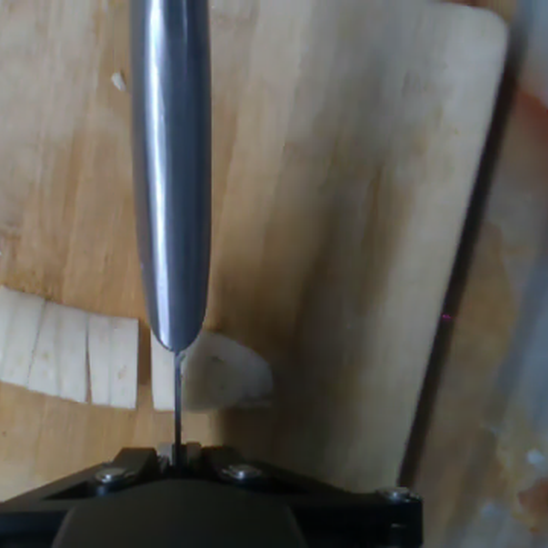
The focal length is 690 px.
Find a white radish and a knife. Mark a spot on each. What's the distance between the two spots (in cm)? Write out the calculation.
White radish: pixel (117, 361), depth ≈ 27.6 cm
Knife: pixel (171, 168), depth ≈ 14.3 cm
Offset in the image plane ≈ 6.4 cm
Depth offset = 27.6 - 14.3 = 13.3 cm
Straight-line distance = √(offset in the image plane² + depth offset²) = √(6.4² + 13.3²) = 14.8 cm
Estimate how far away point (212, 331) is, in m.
0.288
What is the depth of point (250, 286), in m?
0.286
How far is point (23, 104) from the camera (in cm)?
27.2
